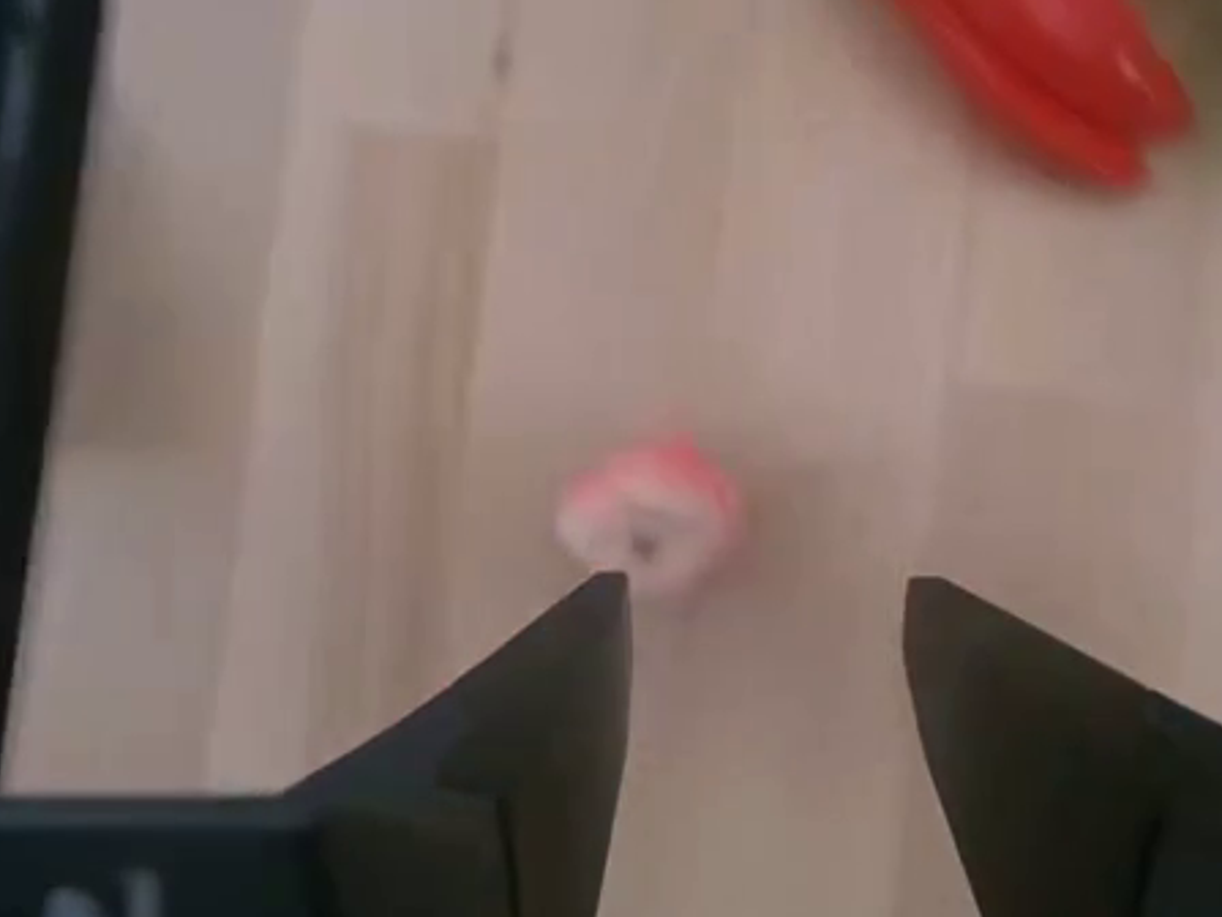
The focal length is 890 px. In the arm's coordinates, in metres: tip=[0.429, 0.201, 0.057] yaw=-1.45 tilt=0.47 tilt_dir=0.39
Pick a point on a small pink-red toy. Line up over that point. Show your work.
Small pink-red toy: at (647, 522)
Where the gripper would land: (795, 602)
Offset right in the picture: about -0.025 m
Offset up in the picture: about 0.014 m
Picture right, in the arm's axes = (cos(yaw), sin(yaw)) = (cos(-1.45), sin(-1.45)) = (0.121, -0.993)
Picture up, in the arm's axes = (-sin(yaw), cos(yaw)) = (0.993, 0.121)
Move = offset right * picture right + offset up * picture up = -0.025 * (0.121, -0.993) + 0.014 * (0.993, 0.121) = (0.011, 0.027) m
New position = tip + move = (0.429, 0.201) + (0.011, 0.027) = (0.440, 0.228) m
Distance to move = sqrt(0.011^2 + 0.027^2) = 0.029 m
Already lined up (within 0.02 m)? 0.029 >= 0.02, so no
